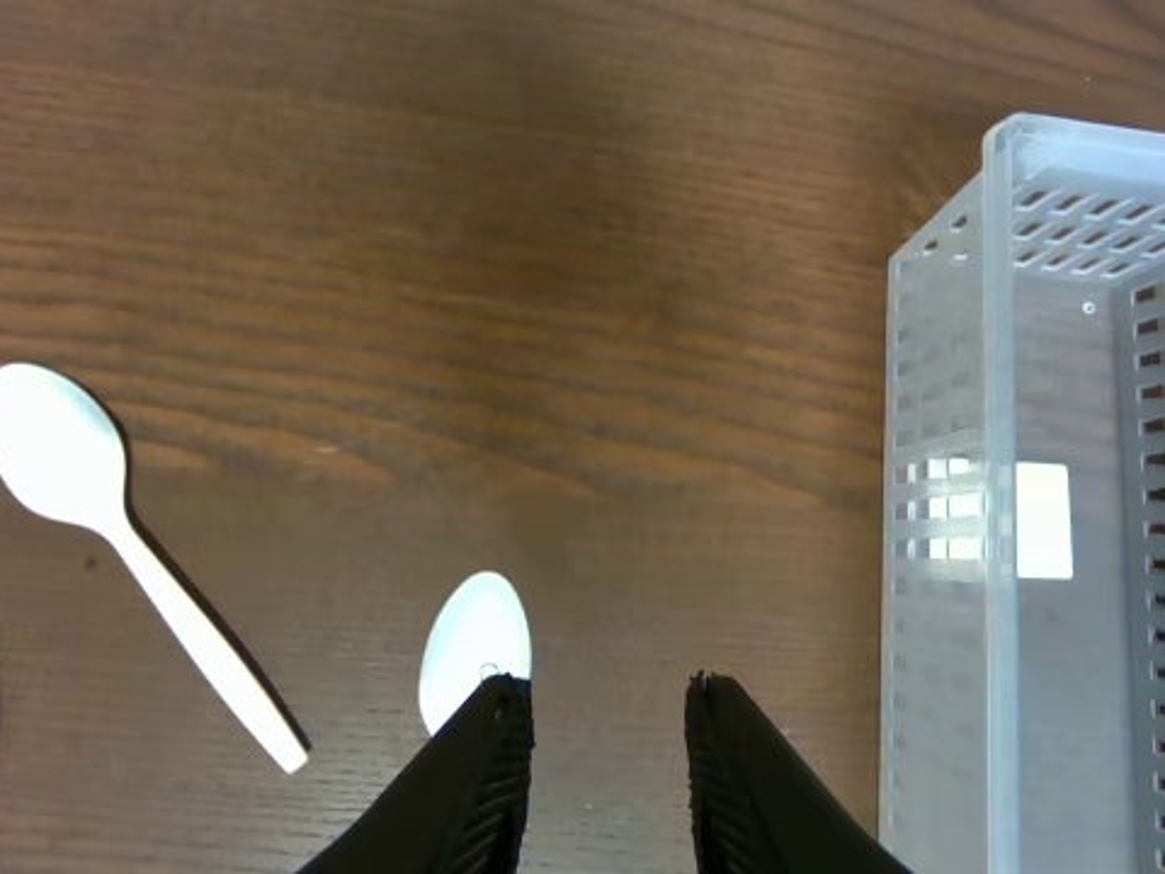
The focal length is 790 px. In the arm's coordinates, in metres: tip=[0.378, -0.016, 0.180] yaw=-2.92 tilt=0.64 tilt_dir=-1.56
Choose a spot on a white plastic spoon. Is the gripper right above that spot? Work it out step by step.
White plastic spoon: pixel (52, 438)
Where the gripper would land: (514, 621)
Offset right in the picture ~ -0.158 m
Offset up in the picture ~ 0.060 m
Picture right, in the arm's axes = (cos(yaw), sin(yaw)) = (cos(-2.92), sin(-2.92)) = (-0.976, -0.220)
Picture up, in the arm's axes = (-sin(yaw), cos(yaw)) = (0.220, -0.976)
Move = offset right * picture right + offset up * picture up = -0.158 * (-0.976, -0.220) + 0.060 * (0.220, -0.976) = (0.167, -0.024) m
Target = tip + move = (0.378, -0.016) + (0.167, -0.024) = (0.545, -0.040) m
Distance to move = sqrt(0.167**2 + (-0.024)**2) = 0.169 m
Lined up (within 0.02 m)? 0.169 >= 0.02, so no
